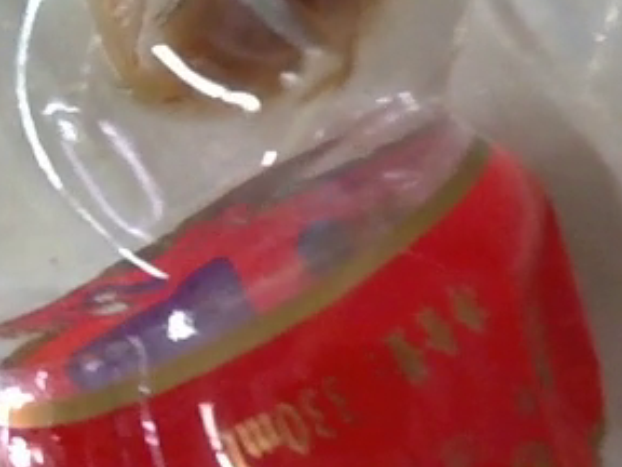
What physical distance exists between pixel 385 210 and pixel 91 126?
6.8cm

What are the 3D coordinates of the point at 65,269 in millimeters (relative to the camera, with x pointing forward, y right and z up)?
(127, -35, -5)

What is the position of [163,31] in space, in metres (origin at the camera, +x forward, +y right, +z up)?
(0.114, -0.019, 0.026)

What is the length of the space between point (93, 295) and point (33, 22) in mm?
67

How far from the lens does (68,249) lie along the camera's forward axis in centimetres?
12.5

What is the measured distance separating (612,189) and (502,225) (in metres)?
0.035

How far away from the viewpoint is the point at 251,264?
6.2 cm

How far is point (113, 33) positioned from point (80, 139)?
1.5 cm

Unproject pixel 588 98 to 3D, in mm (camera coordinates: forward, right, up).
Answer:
(91, 30, 15)

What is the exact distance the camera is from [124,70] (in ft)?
0.390

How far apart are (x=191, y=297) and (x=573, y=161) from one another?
5.1 cm

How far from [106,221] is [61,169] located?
10 millimetres

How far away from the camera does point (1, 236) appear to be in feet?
0.435

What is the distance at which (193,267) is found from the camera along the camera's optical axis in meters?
0.065

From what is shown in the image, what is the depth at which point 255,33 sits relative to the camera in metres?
0.106

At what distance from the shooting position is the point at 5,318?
5.47 inches

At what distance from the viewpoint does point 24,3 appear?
0.408 ft

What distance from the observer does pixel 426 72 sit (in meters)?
0.099
